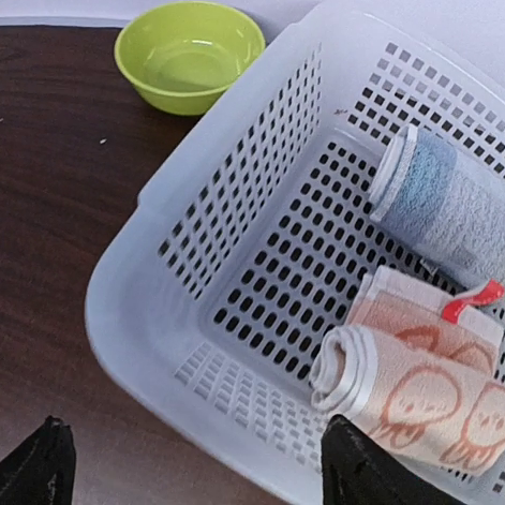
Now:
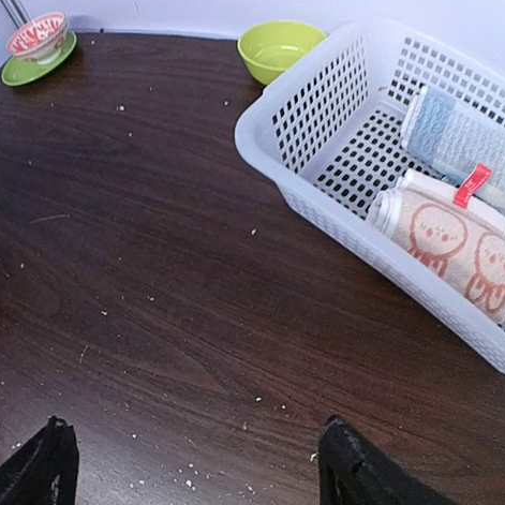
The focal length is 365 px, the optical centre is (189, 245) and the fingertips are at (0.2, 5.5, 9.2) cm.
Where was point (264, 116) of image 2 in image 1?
[142, 252]
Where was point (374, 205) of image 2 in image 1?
[329, 347]
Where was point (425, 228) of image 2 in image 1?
[404, 405]
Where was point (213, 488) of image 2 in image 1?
out of view
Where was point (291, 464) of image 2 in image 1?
out of view
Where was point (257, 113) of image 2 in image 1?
[129, 250]
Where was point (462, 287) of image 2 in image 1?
[439, 451]
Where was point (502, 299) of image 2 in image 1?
[485, 459]
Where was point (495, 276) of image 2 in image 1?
[483, 438]
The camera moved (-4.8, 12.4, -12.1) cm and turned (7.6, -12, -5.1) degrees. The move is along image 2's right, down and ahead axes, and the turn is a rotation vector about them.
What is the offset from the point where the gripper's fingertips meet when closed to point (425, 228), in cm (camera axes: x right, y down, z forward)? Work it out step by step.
Same point in image 1: (404, 405)
Lens distortion: too large to triangulate
Depth by eye ≈ 23.6 cm
Right of the camera ≈ 17.8 cm
Down from the camera ≈ -1.3 cm
From the fingertips = (right, down, depth) - fingertips = (17.8, -1.3, 23.6) - (0.2, 5.5, 9.2) = (17.6, -6.8, 14.4) cm
Would the fingertips close on that exact spot? no
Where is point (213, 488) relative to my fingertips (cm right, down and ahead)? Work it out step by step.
Same point in image 1: out of view, so can't triangulate
Depth by eye ≈ 24.8 cm
Right of the camera ≈ 1.9 cm
Down from the camera ≈ 19.6 cm
From the fingertips = (right, down, depth) - fingertips = (1.9, 19.6, 24.8) - (0.2, 5.5, 9.2) = (1.7, 14.1, 15.6) cm
Would the fingertips close on that exact spot? no
